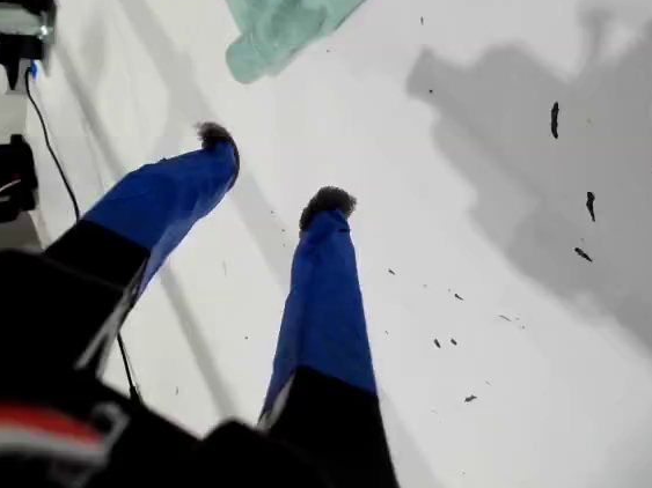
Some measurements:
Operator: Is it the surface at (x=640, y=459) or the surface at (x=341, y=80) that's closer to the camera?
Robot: surface at (x=640, y=459)
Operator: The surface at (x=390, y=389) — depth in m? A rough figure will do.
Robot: 0.26
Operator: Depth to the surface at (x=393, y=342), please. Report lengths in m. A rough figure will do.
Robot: 0.25
